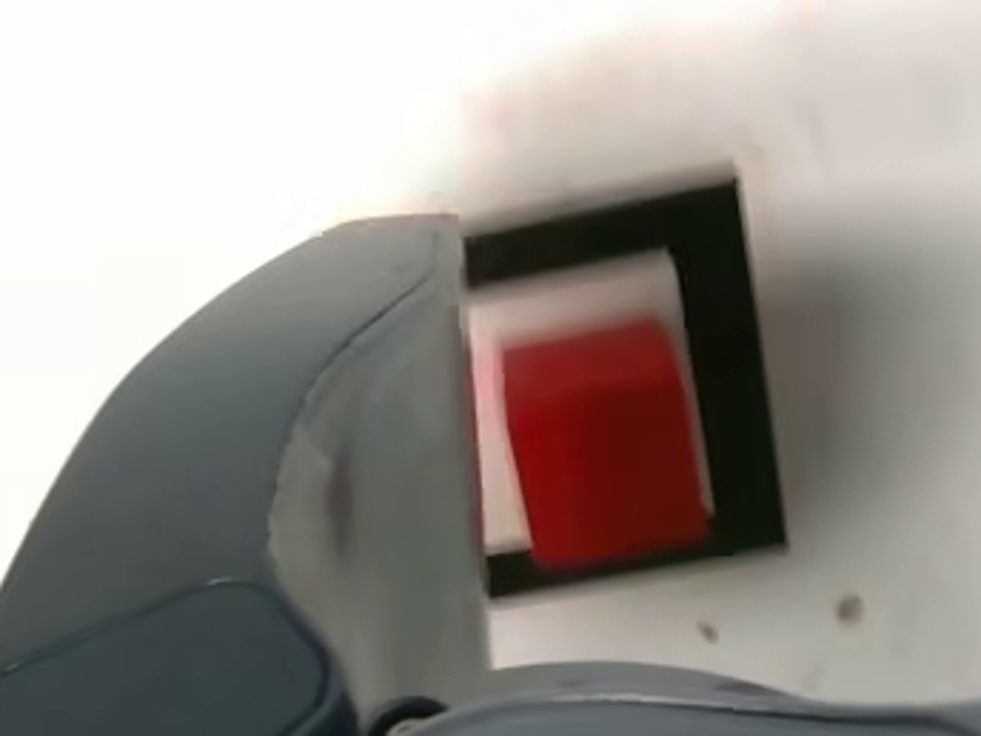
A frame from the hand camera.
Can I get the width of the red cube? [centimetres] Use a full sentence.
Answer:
A grasp on the red cube requires a jaw opening of about 4.0 centimeters.
